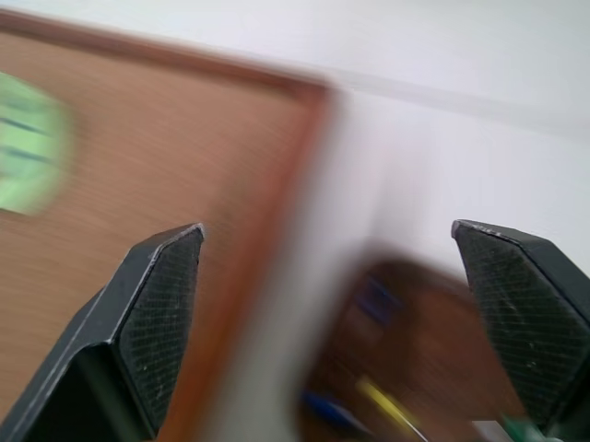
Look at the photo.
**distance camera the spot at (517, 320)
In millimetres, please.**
74 millimetres

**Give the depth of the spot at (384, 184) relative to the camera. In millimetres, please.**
199 millimetres

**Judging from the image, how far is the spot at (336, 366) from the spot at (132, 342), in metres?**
0.102 metres

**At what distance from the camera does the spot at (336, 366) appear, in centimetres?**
14.4 centimetres

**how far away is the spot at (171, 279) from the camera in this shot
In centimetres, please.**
7.8 centimetres

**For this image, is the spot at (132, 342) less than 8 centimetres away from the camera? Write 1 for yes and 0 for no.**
1

